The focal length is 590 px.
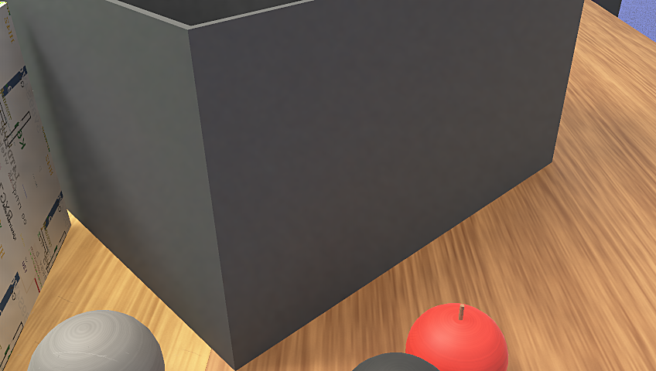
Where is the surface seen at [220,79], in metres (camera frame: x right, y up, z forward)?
(-0.053, 0.052, 0.287)

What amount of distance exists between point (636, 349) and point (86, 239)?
43.2cm

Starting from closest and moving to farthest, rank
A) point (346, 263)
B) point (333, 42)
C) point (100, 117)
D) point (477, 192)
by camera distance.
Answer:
point (333, 42)
point (100, 117)
point (346, 263)
point (477, 192)

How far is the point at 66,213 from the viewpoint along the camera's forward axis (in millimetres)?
513

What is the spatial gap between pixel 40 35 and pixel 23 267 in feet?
0.55

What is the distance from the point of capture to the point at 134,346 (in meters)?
0.31

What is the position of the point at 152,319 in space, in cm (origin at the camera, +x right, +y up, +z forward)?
(-12.5, -9.6, 41.8)

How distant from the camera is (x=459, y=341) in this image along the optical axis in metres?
0.33

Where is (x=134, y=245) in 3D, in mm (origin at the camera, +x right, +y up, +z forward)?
(-143, -44, 435)

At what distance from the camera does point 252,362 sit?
0.38 meters

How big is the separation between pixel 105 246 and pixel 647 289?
1.413ft

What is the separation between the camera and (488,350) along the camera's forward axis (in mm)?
325

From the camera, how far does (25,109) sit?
44.2cm

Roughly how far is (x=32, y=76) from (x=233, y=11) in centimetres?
22.7

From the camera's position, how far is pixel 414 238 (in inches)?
18.55

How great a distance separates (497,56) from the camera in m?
0.46

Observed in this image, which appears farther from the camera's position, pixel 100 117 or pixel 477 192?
pixel 477 192

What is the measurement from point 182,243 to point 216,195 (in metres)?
0.07

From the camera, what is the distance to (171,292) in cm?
41.3

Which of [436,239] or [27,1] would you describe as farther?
[436,239]

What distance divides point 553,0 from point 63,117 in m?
0.41

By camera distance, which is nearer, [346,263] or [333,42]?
[333,42]

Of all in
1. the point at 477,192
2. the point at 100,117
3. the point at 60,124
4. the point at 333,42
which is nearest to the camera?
the point at 333,42
